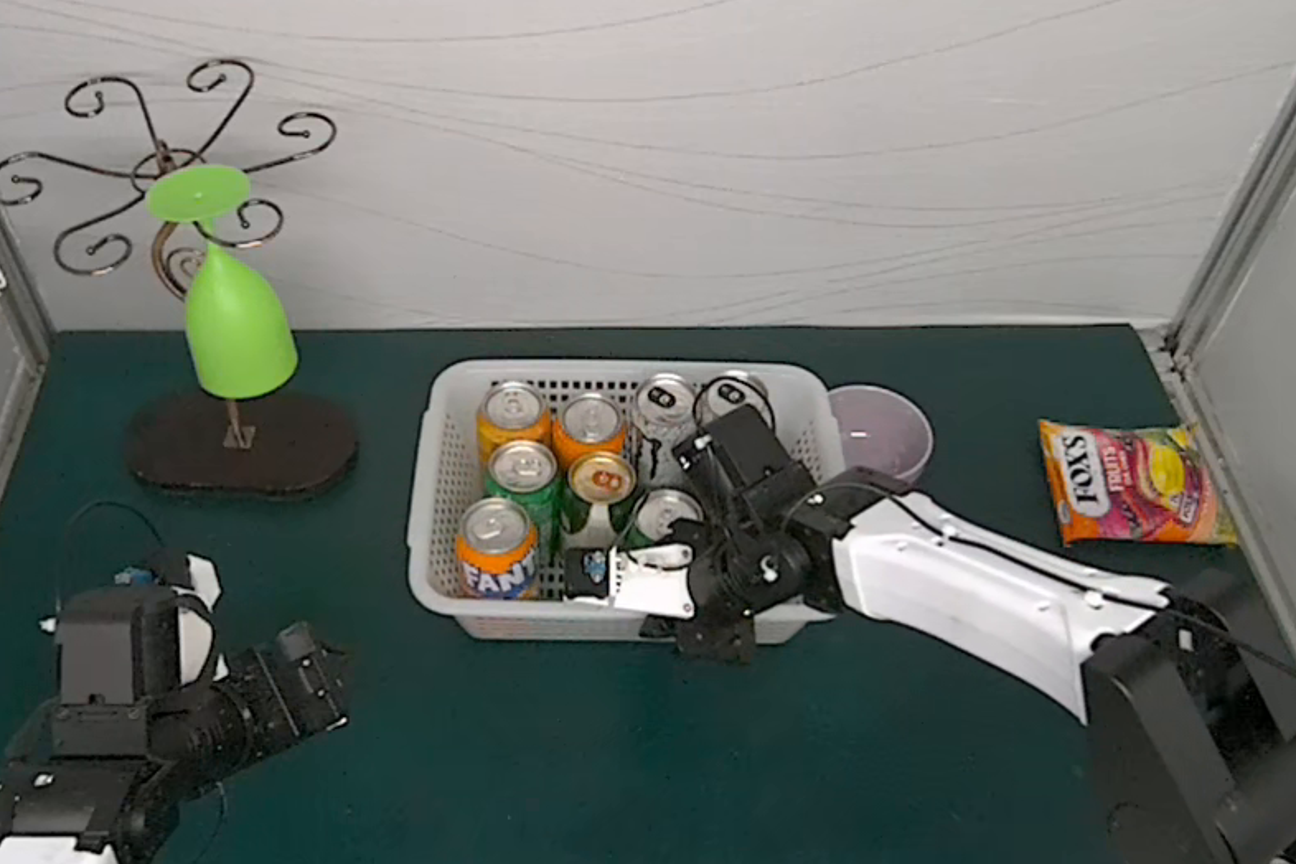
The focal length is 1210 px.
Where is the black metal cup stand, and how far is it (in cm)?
(253, 446), 113.8 cm
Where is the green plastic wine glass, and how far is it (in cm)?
(241, 347), 95.5 cm
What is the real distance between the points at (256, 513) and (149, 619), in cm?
47.1
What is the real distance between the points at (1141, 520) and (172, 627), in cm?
84.1
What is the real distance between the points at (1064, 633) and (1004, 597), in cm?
4.5
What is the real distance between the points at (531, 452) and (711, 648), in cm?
24.6
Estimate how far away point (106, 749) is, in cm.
63.0
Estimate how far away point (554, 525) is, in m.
1.01
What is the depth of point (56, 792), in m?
0.58
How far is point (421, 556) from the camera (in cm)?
95.8
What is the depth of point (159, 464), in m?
1.12
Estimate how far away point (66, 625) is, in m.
0.63
